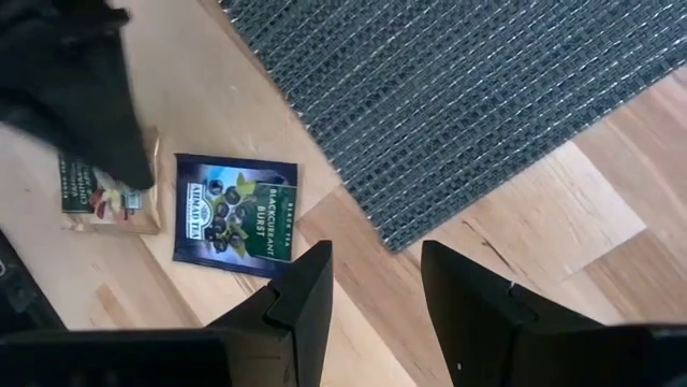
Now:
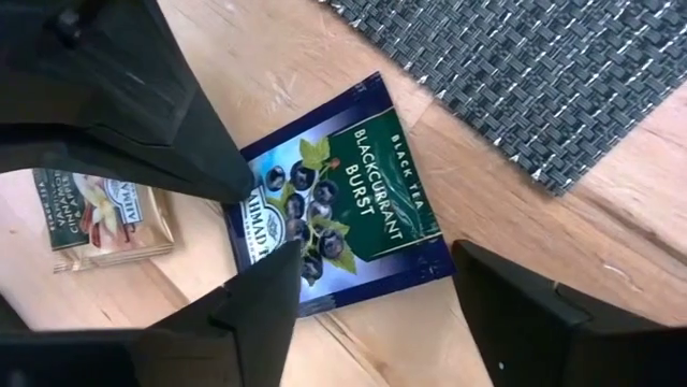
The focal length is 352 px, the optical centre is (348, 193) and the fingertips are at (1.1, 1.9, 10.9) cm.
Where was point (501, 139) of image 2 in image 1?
[372, 216]
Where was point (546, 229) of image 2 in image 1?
[387, 271]
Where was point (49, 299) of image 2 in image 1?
[49, 246]
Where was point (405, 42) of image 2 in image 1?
[333, 146]
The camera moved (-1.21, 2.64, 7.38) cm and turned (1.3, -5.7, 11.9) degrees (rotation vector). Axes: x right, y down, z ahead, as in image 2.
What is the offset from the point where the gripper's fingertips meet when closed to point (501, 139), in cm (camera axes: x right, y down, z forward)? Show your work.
Same point in image 1: (372, 216)
Lens distortion: small
Corrected for the turn = (372, 216) rotated by (-1.3, 5.7, -11.9) degrees = (413, 215)
Shift in x = 413 - 501 = -88 px
Pixels from centre = 413 - 348 = 65 px
Depth = (focal length · move right - pixels from centre · move ahead) / shift = (352 · (-1.21) - 65 · 7.38) / (-88) = (-425.92 - 479.7) / (-88) = -905.62 / (-88) = 10.3 cm
Right of the camera = (x - centre x) · depth / focal length = (501 - 348) · 10.3 / 352 = 4.5 cm
Down from the camera = (y - centre y) · depth / focal length = (139 - 193) · 10.3 / 352 = -1.6 cm
Offset = (right, down, depth) - fingertips = (4.5, -1.6, 10.3) - (1.1, 1.9, 10.9) = (3.4, -3.5, -0.6) cm
Between the fingers? no
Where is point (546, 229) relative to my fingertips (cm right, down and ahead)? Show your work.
Same point in image 1: (387, 271)
Lens distortion: small
Corrected for the turn = (387, 271) rotated by (-1.3, 5.7, -11.9) degrees = (440, 267)
Shift in x = 440 - 546 = -106 px
Pixels from centre = 440 - 348 = 92 px
Depth = (focal length · move right - pixels from centre · move ahead) / shift = (352 · (-1.21) - 92 · 7.38) / (-106) = (-425.92 - 678.96) / (-106) = -1104.88 / (-106) = 10.4 cm
Right of the camera = (x - centre x) · depth / focal length = (546 - 348) · 10.4 / 352 = 5.9 cm
Down from the camera = (y - centre y) · depth / focal length = (229 - 193) · 10.4 / 352 = 1.1 cm
Offset = (right, down, depth) - fingertips = (5.9, 1.1, 10.4) - (1.1, 1.9, 10.9) = (4.8, -0.8, -0.5) cm
Between the fingers? maybe
